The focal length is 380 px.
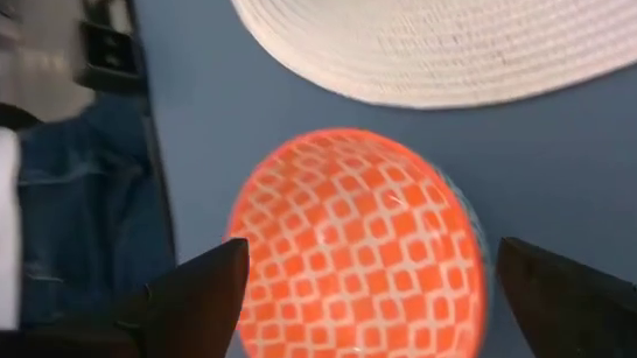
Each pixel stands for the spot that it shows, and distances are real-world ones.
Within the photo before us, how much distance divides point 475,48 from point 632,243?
0.10 metres

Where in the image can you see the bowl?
(357, 268)

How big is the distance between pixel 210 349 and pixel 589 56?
16.5 centimetres

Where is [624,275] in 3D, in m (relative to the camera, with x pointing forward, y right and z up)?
(0.131, 0.112, -0.036)

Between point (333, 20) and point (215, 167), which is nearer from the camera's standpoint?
point (333, 20)

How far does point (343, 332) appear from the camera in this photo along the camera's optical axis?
0.18 metres

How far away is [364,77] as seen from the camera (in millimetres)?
196

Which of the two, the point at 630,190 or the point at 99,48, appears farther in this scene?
the point at 99,48

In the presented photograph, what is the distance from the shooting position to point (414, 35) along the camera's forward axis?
0.599 ft

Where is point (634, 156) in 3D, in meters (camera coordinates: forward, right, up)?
(0.132, 0.116, 0.008)

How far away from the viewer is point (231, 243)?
101 millimetres

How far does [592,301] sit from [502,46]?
0.12 metres

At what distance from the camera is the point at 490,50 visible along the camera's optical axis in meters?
0.16

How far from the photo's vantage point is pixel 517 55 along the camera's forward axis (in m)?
0.16

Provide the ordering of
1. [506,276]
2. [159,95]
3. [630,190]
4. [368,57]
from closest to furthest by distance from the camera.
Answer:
[506,276] < [630,190] < [368,57] < [159,95]

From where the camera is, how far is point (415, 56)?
182 mm

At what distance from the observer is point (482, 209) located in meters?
0.16

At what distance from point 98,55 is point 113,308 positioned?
30.1cm
